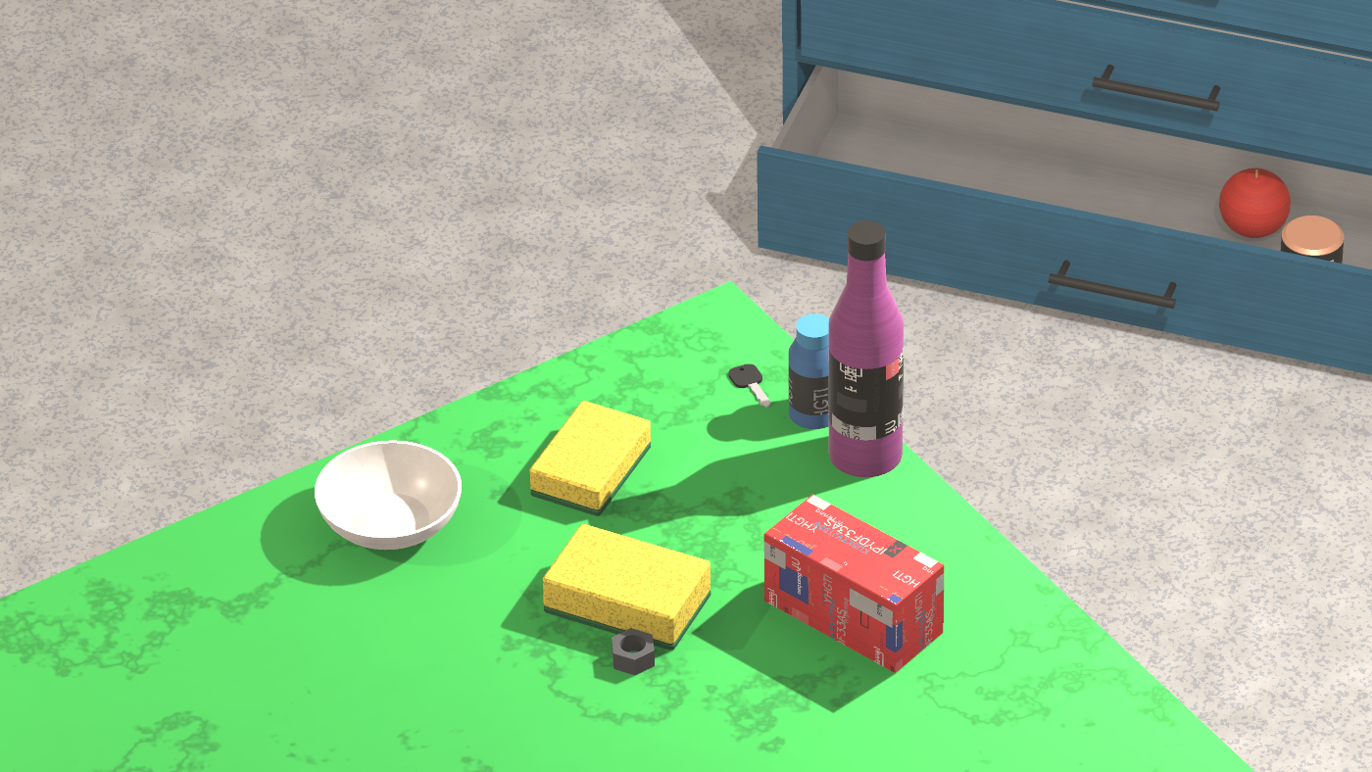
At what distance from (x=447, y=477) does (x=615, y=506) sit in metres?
0.14

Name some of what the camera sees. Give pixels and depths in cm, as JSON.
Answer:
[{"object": "sponge", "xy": [590, 458], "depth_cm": 481.4}, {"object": "key", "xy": [749, 380], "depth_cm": 492.5}]

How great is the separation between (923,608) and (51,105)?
7.710 ft

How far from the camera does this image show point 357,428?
6.33m

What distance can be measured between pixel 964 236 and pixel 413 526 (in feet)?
5.64

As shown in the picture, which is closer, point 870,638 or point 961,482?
point 870,638

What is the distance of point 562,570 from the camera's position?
470.1 centimetres

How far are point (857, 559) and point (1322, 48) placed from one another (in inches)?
70.79

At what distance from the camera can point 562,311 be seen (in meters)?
6.47

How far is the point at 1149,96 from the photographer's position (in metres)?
6.35

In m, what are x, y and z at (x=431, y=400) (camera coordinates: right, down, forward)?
(-0.271, 0.015, 6.359)

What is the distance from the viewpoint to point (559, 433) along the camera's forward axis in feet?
15.87

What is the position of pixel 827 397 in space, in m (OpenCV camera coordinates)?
(0.115, 0.009, 4.862)

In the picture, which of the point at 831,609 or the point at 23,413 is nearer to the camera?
the point at 831,609

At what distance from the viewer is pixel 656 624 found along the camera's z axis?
183.84 inches

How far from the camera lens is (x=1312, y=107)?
20.775 feet

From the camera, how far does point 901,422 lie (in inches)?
189.88
